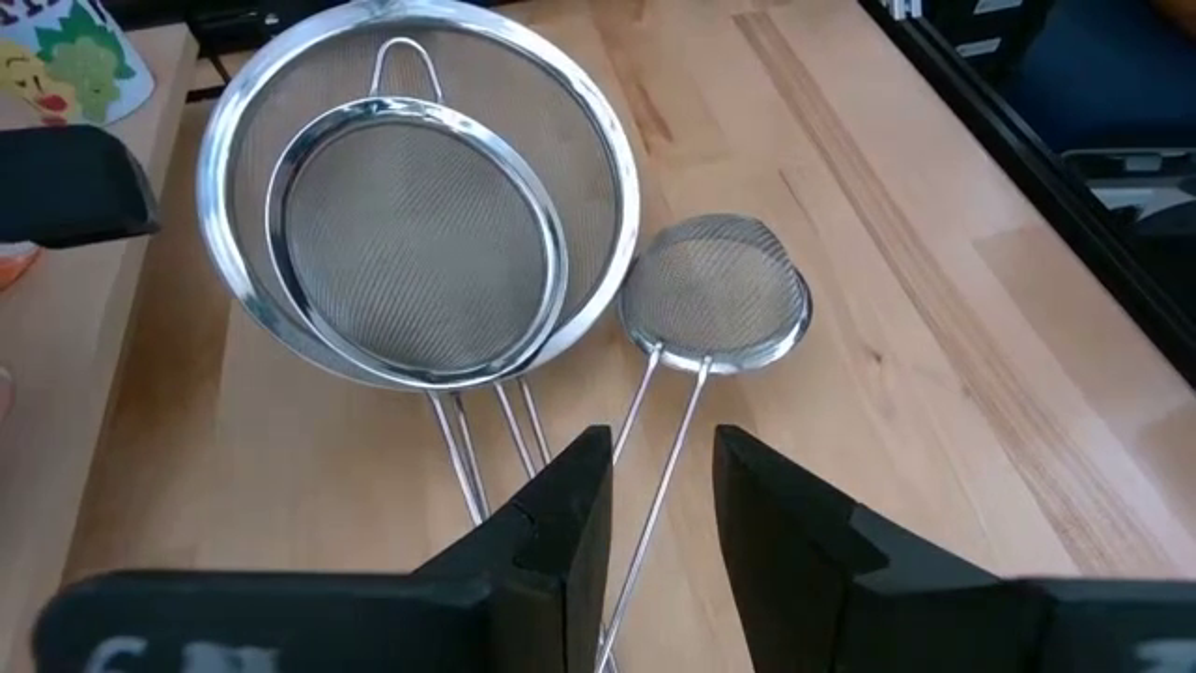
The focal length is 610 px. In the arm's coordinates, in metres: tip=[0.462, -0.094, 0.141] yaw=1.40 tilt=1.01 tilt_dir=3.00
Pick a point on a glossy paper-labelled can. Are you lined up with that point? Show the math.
Glossy paper-labelled can: at (71, 66)
Going straight down, the gripper lands at: (650, 629)
Gap right in the picture ≈ -0.272 m
Gap up in the picture ≈ 0.236 m
Picture right, in the arm's axes = (cos(yaw), sin(yaw)) = (cos(1.40), sin(1.40)) = (0.170, 0.985)
Picture up, in the arm's axes = (-sin(yaw), cos(yaw)) = (-0.985, 0.170)
Move = gap right × picture right + gap up × picture up = -0.272 × (0.170, 0.985) + 0.236 × (-0.985, 0.170) = (-0.279, -0.228) m
Target = tip + move = (0.462, -0.094) + (-0.279, -0.228) = (0.183, -0.322) m
Length of the move = √((-0.279)² + (-0.228)²) = 0.360 m
Lined up (within 0.02 m)? 0.360 ≥ 0.02, so no
